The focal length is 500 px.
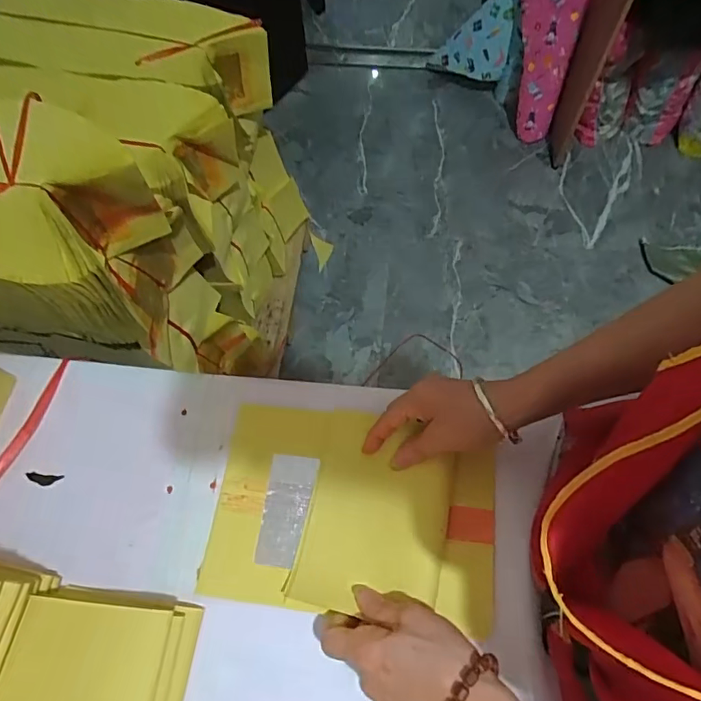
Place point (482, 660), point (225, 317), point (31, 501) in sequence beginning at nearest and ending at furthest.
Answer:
point (482, 660) → point (31, 501) → point (225, 317)

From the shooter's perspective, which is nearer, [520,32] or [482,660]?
[482,660]

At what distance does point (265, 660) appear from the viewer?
14.85 inches

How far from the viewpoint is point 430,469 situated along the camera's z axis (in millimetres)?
407

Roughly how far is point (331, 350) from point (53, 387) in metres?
1.011

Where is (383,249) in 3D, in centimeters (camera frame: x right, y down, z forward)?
(11.1, -33.8, 165.9)

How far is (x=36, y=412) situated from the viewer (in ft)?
1.531

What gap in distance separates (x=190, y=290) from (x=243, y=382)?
1.678 ft

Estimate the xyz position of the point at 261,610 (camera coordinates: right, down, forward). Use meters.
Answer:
(-0.070, 0.204, 0.390)

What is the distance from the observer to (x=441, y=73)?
193.4cm

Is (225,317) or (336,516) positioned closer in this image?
(336,516)

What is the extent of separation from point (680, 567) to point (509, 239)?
155.9 centimetres

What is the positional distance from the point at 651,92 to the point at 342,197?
44.57 inches

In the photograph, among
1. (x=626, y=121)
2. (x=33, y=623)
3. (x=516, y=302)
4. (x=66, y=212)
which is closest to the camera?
(x=33, y=623)

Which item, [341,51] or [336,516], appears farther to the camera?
[341,51]

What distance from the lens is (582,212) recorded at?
1.861m

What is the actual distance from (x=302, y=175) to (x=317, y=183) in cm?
5.7

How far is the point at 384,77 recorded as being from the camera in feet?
6.580

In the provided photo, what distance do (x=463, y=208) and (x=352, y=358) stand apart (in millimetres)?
707

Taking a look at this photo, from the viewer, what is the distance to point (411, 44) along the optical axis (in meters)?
2.046

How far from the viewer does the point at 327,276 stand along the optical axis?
1570 mm

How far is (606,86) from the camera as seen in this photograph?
163.2cm

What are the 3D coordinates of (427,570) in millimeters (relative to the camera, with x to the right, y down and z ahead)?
(59, 168, 379)
